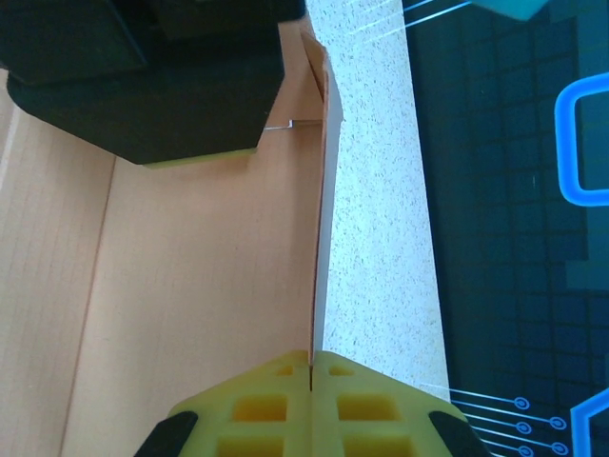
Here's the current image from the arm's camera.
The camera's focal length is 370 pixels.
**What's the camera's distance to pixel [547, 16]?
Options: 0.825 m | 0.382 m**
0.382 m

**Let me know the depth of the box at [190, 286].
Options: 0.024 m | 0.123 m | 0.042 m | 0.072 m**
0.123 m

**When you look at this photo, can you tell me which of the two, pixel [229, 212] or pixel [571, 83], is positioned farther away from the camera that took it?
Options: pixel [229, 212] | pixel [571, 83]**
pixel [571, 83]

